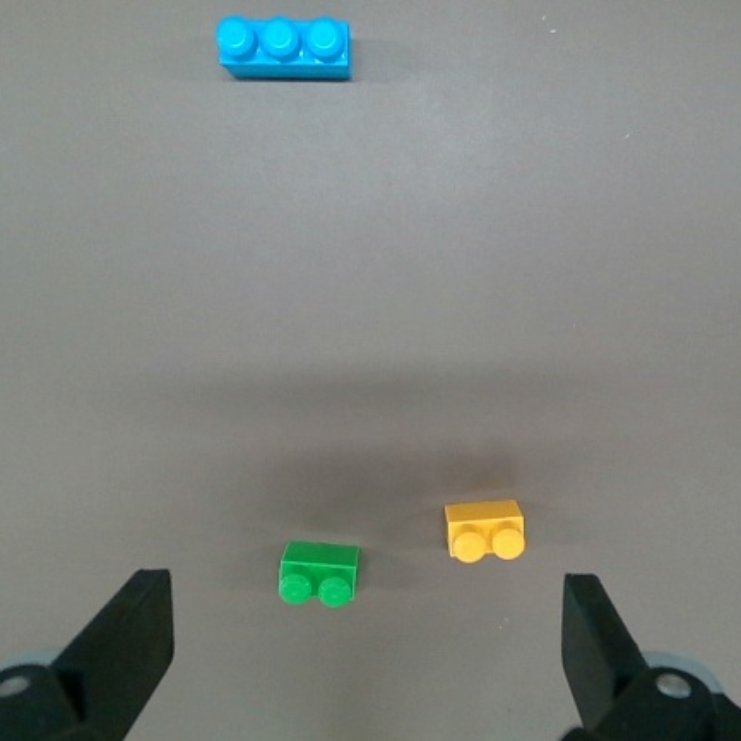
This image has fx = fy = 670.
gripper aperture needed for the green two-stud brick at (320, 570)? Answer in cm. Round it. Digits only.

6

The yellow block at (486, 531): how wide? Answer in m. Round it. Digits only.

0.06

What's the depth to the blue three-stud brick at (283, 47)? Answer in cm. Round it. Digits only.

47

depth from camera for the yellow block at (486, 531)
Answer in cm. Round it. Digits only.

54

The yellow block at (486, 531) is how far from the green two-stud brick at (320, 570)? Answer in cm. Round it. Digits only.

14

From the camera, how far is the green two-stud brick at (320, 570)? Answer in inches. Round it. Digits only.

21

